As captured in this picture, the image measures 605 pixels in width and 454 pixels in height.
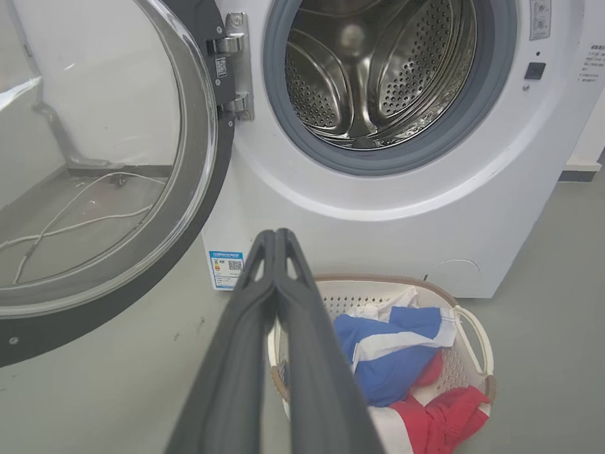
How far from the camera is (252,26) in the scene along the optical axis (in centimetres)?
40.2

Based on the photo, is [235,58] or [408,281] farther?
[408,281]

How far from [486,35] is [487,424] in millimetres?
593

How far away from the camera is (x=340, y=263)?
62.7cm

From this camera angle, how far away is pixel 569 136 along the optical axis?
459 mm

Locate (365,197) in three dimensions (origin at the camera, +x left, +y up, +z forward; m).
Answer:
(-0.109, 0.052, 0.549)

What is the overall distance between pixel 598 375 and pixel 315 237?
58.7 centimetres

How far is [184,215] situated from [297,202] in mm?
241

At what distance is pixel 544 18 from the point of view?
38.5 cm

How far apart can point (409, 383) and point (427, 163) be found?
0.343 m

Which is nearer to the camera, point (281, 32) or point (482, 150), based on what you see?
point (281, 32)

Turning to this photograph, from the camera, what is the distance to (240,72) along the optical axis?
1.406 ft

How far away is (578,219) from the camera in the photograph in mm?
968

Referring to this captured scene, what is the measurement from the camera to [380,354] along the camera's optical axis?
1.571ft

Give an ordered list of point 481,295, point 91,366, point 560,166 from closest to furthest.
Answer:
1. point 560,166
2. point 91,366
3. point 481,295

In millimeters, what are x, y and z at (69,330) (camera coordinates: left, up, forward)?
(252, -112, 324)

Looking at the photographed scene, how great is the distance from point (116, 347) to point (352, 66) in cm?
82.5

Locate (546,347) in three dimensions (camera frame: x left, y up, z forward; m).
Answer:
(-0.481, -0.240, 0.624)

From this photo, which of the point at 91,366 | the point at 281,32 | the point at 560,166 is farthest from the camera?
the point at 91,366

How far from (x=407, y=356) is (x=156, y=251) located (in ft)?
1.283

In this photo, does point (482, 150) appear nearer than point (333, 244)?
Yes

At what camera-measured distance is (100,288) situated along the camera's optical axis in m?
0.274

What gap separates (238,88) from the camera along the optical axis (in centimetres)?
44.1
